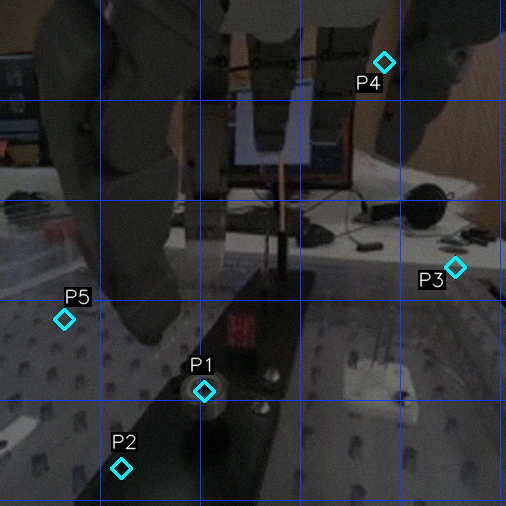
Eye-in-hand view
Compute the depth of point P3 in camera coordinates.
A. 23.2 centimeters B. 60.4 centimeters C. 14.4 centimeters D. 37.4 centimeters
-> B. 60.4 centimeters
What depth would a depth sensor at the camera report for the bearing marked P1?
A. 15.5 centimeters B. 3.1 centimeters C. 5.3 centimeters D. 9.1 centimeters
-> A. 15.5 centimeters
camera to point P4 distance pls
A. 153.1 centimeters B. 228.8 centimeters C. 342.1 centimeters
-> B. 228.8 centimeters
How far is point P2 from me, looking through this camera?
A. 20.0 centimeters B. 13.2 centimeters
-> B. 13.2 centimeters
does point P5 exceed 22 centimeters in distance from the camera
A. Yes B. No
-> A. Yes
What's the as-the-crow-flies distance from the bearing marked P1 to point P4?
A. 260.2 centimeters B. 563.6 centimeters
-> A. 260.2 centimeters
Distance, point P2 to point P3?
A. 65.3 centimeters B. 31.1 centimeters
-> A. 65.3 centimeters
